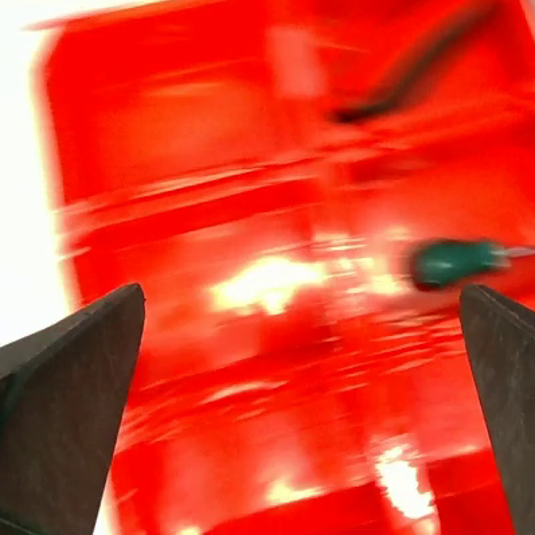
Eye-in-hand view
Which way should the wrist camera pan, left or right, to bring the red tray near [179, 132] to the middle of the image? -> left
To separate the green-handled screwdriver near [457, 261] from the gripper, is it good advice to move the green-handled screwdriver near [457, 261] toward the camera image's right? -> yes
